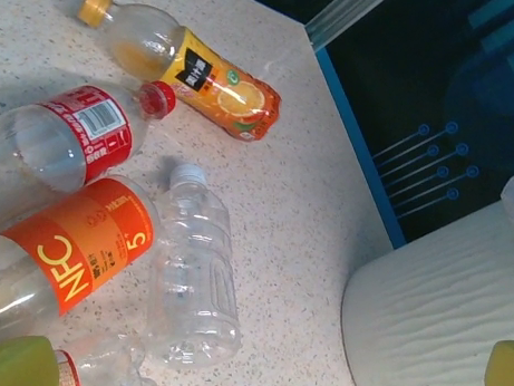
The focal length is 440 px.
With respect to the image's vertical axis, is the red-labelled bottle at (47,142) displaced down or up from the unlabelled bottle at (195,270)?
up
Tell me whether the orange juice bottle at (200,78) has to head closer to the camera or farther from the camera to reach the NFC bottle at (58,257).
closer
Relative to the red-labelled bottle at (47,142), which way is the unlabelled bottle at (195,270) in the photo: right or left?
right
In the camera image, which side of the orange juice bottle at (200,78) is the gripper on: left or right?
right
To put the orange juice bottle at (200,78) where the NFC bottle at (58,257) is, should it go right or left in the photo?
left
in the photo, does the orange juice bottle at (200,78) have to go down or up to get to the red-labelled bottle at (47,142)?
down
